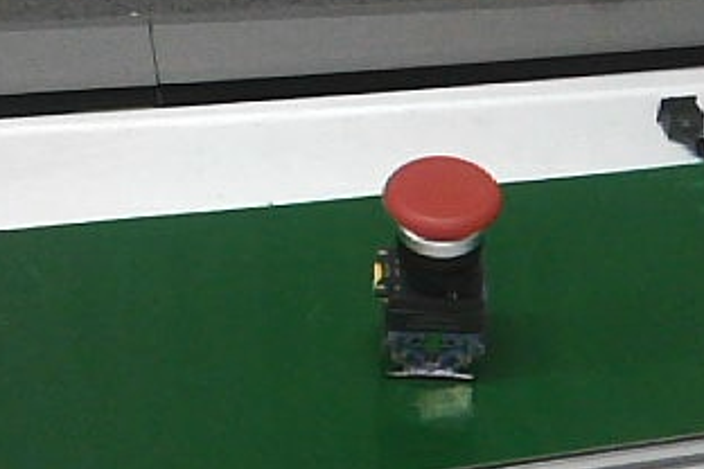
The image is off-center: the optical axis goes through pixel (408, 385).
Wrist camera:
Tell me the coordinates of the red button in the camera's frame of reference, where the axes are x right, y down, z forward, in millimetres.

10, -59, 350

